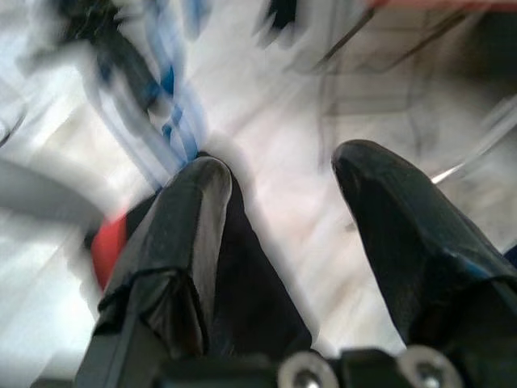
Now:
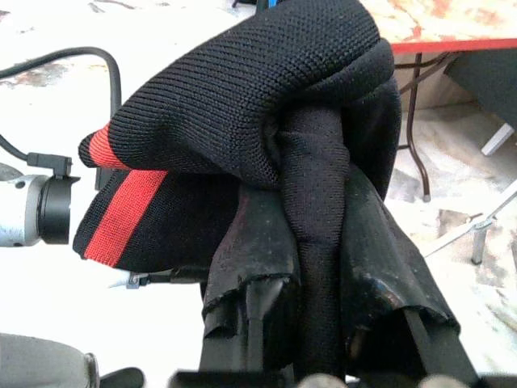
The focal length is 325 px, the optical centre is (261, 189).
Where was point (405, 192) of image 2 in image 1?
hidden
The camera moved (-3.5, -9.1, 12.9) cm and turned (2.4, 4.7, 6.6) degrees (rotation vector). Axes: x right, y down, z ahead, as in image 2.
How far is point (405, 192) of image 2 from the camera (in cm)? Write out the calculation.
Same point in image 1: hidden, so can't triangulate
Estimated depth ~ 123.0 cm
